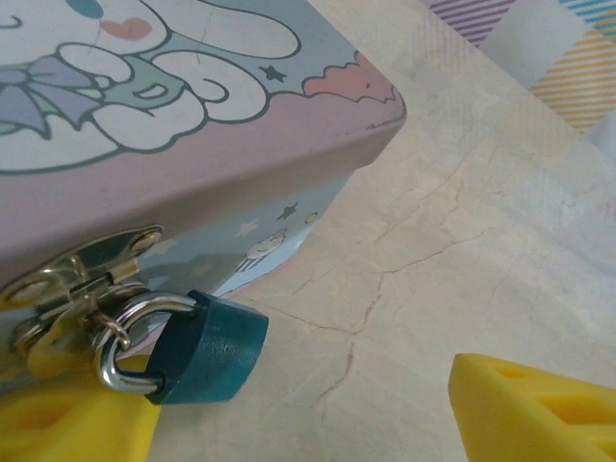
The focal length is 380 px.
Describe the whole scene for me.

A pastel box with cartoon pictures on it sits on a pale, cracked-looking marbled surface, with a teal padlock hanging from its metal latch. Yellow gripper fingers show at the bottom of the view. A patterned area with purple, blue and orange stripes is in the upper right corner.

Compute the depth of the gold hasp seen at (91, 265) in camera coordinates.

5.6 centimeters.

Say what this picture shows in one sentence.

A close view of a pastel cartoon-decorated box fastened with a teal padlock, with yellow gripper fingers at the bottom edge.

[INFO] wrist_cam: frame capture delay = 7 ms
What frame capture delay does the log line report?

The log line reports a frame capture delay of 7 ms.

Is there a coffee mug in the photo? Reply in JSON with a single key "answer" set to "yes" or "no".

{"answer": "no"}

